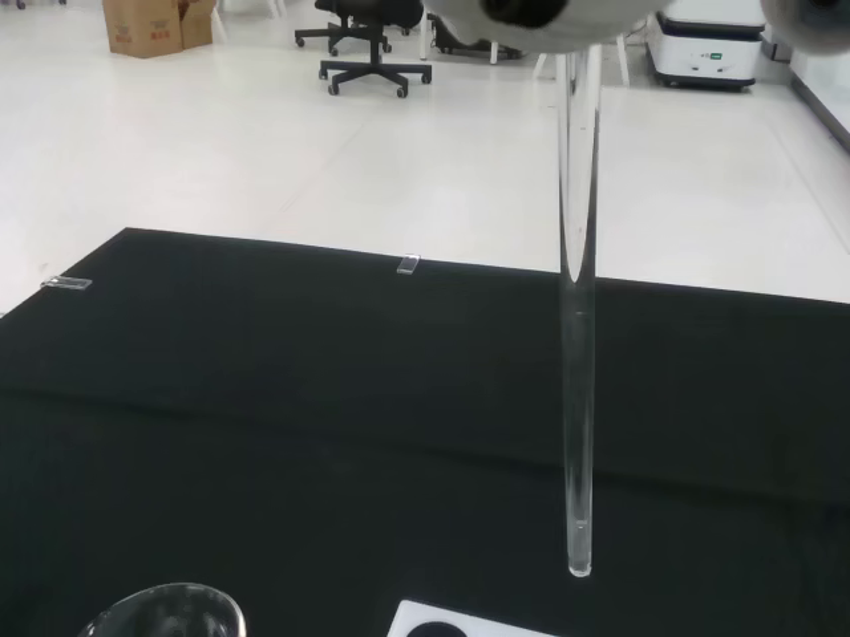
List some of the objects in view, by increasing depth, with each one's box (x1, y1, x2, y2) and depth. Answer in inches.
white mobile robot base: [648, 12, 764, 88], 186.2 in
cardboard box: [104, 0, 183, 58], 201.6 in
black office chair: [295, 0, 392, 57], 212.2 in

